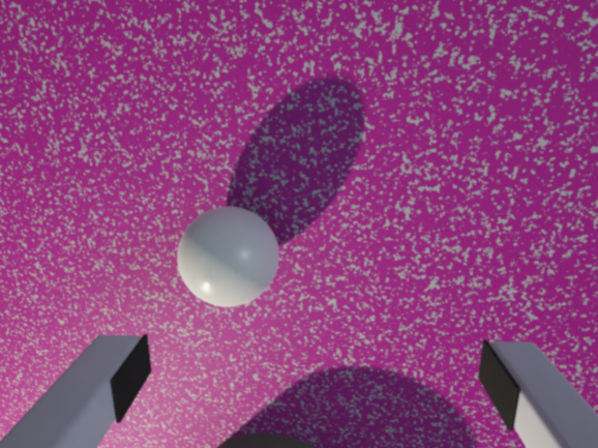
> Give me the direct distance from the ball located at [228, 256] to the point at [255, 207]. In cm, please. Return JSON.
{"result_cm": 4.0}
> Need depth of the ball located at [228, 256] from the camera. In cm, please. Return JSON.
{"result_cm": 16.3}
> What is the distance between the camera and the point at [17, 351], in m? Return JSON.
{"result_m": 0.277}
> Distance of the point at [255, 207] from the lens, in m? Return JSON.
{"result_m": 0.197}
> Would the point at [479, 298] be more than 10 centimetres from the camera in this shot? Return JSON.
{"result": true}
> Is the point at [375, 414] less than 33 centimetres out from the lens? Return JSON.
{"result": true}
